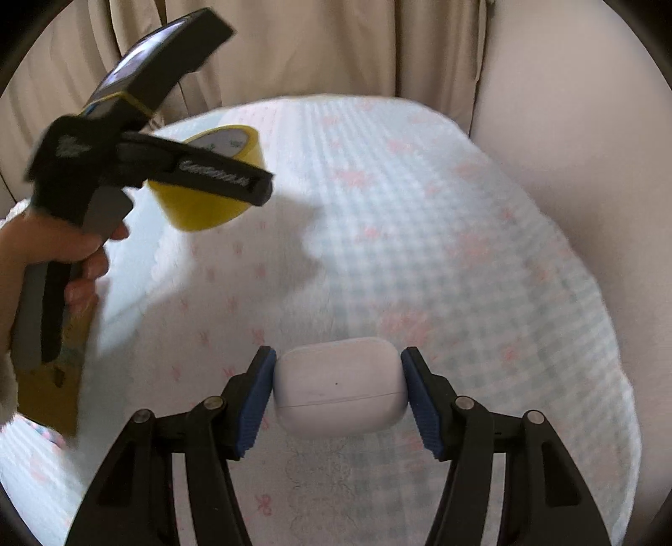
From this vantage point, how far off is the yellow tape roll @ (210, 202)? 5 inches
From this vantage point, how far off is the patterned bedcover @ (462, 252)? 9 inches
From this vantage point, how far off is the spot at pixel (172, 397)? 6 inches
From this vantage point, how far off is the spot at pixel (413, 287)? 8 inches
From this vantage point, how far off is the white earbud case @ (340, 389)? 4 inches
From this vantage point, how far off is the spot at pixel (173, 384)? 6 inches
